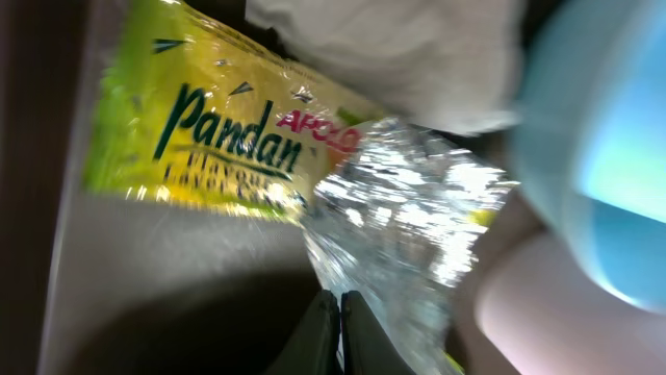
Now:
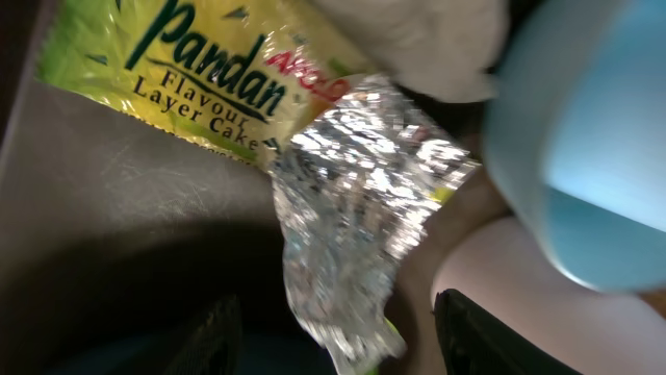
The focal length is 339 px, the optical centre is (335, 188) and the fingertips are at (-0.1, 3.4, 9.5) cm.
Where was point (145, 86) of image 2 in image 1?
[173, 171]
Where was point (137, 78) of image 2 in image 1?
[166, 165]
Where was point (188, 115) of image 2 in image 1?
[216, 186]
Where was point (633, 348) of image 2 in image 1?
out of view
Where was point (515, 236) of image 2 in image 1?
[554, 253]
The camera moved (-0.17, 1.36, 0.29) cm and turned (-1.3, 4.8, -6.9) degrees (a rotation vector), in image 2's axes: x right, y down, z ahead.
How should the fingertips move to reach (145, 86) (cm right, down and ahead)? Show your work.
Match in image 1: (173, 171)
Lens distortion: small
Corrected for the turn = (173, 171) rotated by (1.3, -4.8, 6.9) degrees = (140, 140)
Disparity in y = 140 - 86 = 54 px
Pixels from centre = 140 - 188 = -48 px
Depth = (focal length * move down - pixels from centre * move ahead) / disparity = (339 * 1.36 - (-48) * 0.29) / 54 = (461.04 - (-13.92)) / 54 = 474.96 / 54 = 8.8 cm
Right of the camera = (x - centre x) * depth / focal length = (145 - 335) * 8.8 / 339 = -4.9 cm
Down from the camera = (y - centre y) * depth / focal length = (86 - 188) * 8.8 / 339 = -2.6 cm
From the fingertips = (right, down, depth) - fingertips = (-4.9, -2.6, 8.8) - (-0.1, 3.4, 9.5) = (-4.8, -6.0, -0.7) cm
Between the fingers? no
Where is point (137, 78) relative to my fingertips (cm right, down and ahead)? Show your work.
Match in image 1: (166, 165)
Lens distortion: small
Corrected for the turn = (166, 165) rotated by (1.3, -4.8, 6.9) degrees = (133, 133)
Disparity in y = 133 - 78 = 55 px
Pixels from centre = 133 - 188 = -55 px
Depth = (focal length * move down - pixels from centre * move ahead) / disparity = (339 * 1.36 - (-55) * 0.29) / 55 = (461.04 - (-15.95)) / 55 = 476.99 / 55 = 8.7 cm
Right of the camera = (x - centre x) * depth / focal length = (137 - 335) * 8.7 / 339 = -5.1 cm
Down from the camera = (y - centre y) * depth / focal length = (78 - 188) * 8.7 / 339 = -2.8 cm
From the fingertips = (right, down, depth) - fingertips = (-5.1, -2.8, 8.7) - (-0.1, 3.4, 9.5) = (-5.0, -6.2, -0.8) cm
Between the fingers? no
